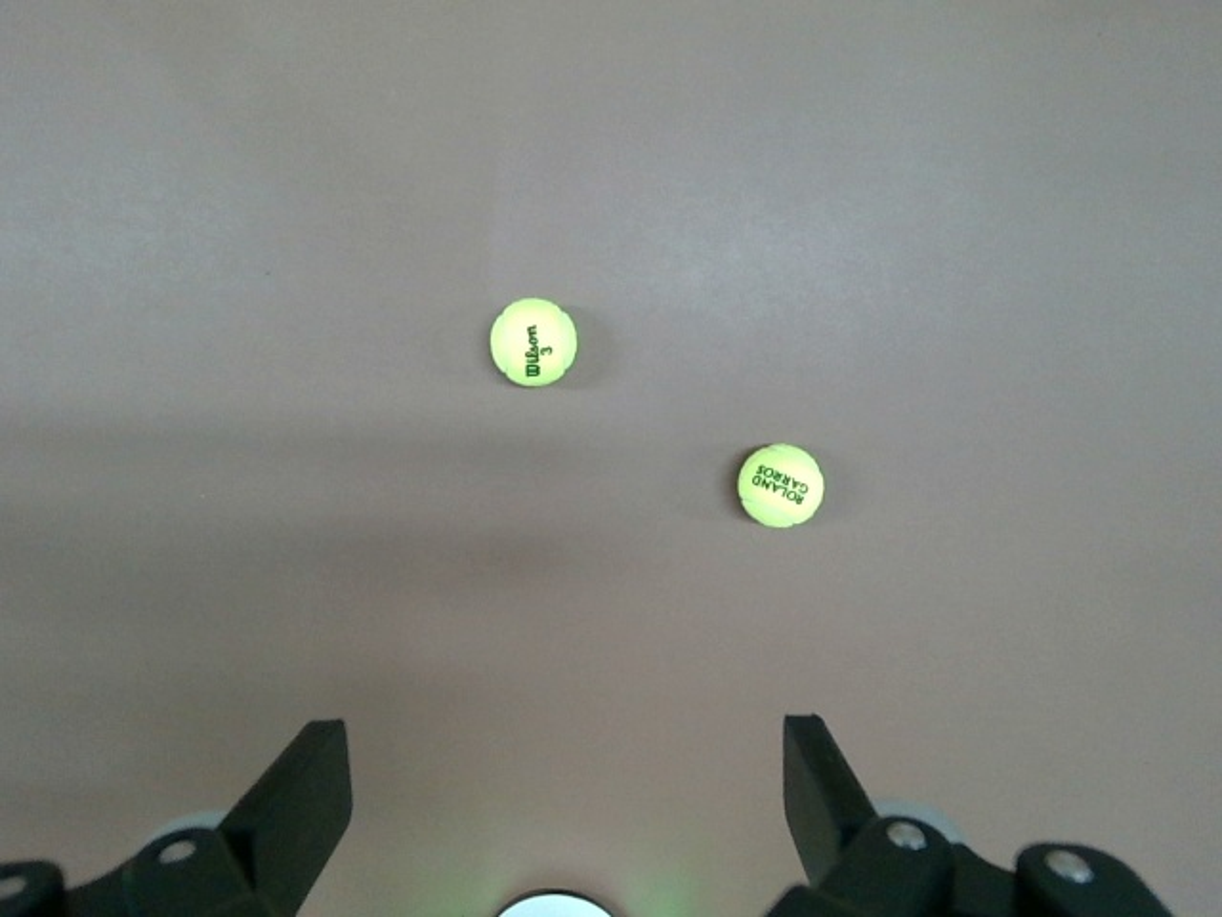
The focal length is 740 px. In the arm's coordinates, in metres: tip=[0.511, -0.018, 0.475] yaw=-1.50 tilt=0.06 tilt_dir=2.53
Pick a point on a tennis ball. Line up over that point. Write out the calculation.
Tennis ball: pixel (531, 333)
Going straight down, the gripper lands at: (616, 442)
Gap right in the picture ~ -0.063 m
Gap up in the picture ~ 0.093 m
Picture right, in the arm's axes = (cos(yaw), sin(yaw)) = (cos(-1.50), sin(-1.50)) = (0.071, -0.997)
Picture up, in the arm's axes = (-sin(yaw), cos(yaw)) = (0.997, 0.071)
Move = gap right * picture right + gap up * picture up = -0.063 * (0.071, -0.997) + 0.093 * (0.997, 0.071) = (0.088, 0.069) m
Goal = tip + move = (0.511, -0.018) + (0.088, 0.069) = (0.599, 0.051) m
Distance to move = sqrt(0.088**2 + 0.069**2) = 0.112 m
Lined up to begin with (within 0.02 m)? 0.112 >= 0.02, so no
